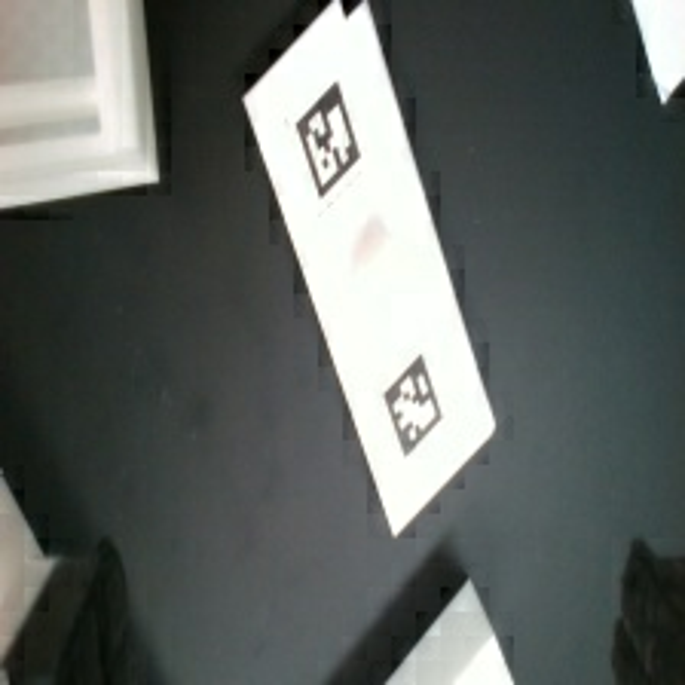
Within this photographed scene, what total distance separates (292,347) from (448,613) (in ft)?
0.35

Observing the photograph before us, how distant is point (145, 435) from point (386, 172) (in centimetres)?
12.4

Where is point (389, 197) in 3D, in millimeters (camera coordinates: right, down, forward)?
(18, -33, 204)

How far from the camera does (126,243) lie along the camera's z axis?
0.670ft

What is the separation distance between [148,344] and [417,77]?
134 millimetres

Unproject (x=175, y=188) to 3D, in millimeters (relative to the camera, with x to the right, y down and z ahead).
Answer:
(-72, -35, 204)

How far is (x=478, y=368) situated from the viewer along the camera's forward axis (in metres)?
0.23

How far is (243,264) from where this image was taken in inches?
8.29

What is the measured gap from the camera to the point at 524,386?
0.760ft

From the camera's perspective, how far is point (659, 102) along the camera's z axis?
22.5cm

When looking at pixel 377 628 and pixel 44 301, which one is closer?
pixel 44 301

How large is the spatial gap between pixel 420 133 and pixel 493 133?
34 millimetres

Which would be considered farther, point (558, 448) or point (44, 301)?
point (558, 448)

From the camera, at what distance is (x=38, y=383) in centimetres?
20.6

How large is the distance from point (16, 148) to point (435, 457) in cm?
16.7

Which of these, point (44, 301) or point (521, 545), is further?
point (521, 545)

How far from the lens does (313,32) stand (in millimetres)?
193

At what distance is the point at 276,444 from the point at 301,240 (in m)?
0.06

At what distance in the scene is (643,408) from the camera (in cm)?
24.0

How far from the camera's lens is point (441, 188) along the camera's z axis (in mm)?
217

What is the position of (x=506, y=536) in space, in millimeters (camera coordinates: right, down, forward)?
(78, 55, 239)
